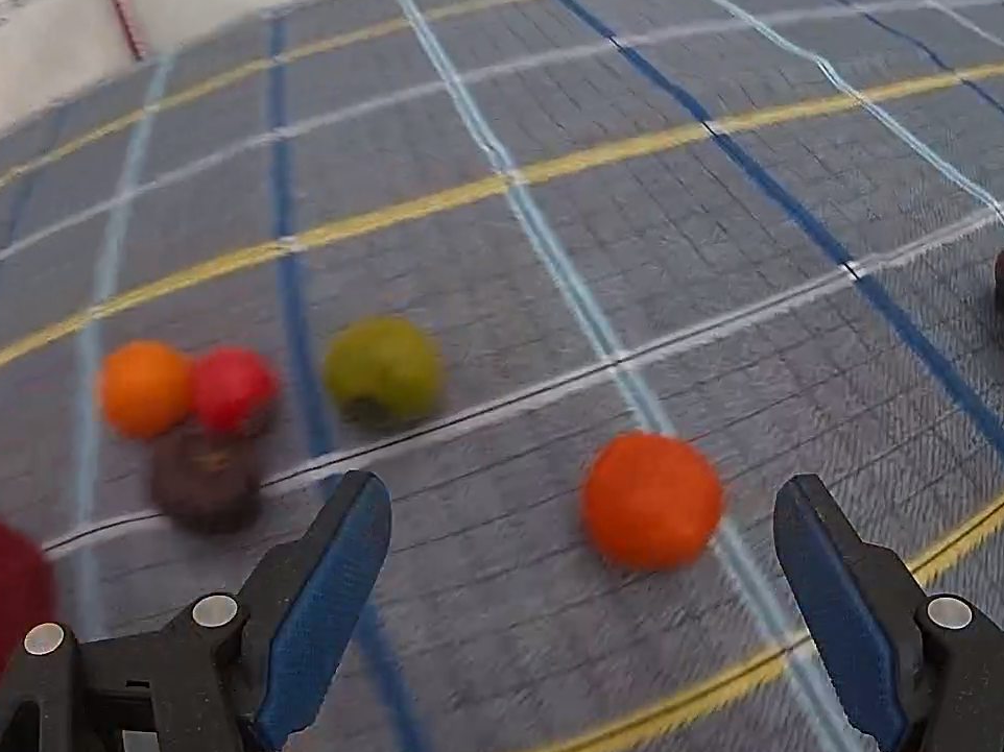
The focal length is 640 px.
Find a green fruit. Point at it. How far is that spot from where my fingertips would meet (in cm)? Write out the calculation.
Where the fingertips would meet: pixel (577, 476), depth: about 13.1 cm
Green fruit: pixel (381, 368), depth: about 18.5 cm
Forward = object depth - fingertip depth = 18.5 - 13.1 = 5.4 cm
Right of the fingertips: about -5.8 cm
Down from the fingertips: about -1.7 cm
Straight-line distance = sqrt(forward^2 + right^2 + down^2) = sqrt(5.4^2 + (-5.8)^2 + (-1.7)^2) = 8.1 cm
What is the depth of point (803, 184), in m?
0.279
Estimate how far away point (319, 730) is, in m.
0.138
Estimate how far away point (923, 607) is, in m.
0.070
